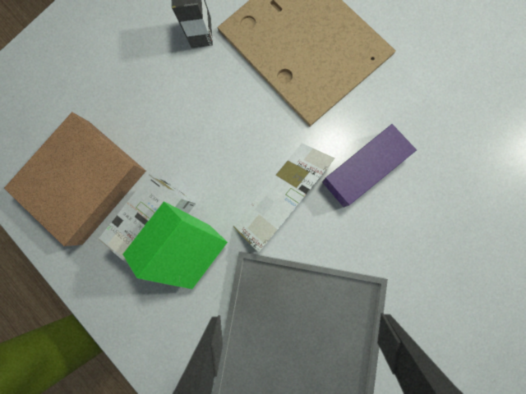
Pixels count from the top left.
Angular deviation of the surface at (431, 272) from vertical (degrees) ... 90
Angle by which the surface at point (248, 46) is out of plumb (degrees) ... 90
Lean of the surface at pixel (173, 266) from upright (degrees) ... 30
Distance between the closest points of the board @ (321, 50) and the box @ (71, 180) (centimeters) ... 18.9
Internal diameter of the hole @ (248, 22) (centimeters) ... 2.0
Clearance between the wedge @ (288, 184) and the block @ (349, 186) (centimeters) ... 0.5
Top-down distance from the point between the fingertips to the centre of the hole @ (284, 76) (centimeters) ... 23.5
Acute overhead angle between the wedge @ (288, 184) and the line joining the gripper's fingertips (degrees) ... 49
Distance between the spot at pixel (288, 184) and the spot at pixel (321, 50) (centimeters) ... 17.5
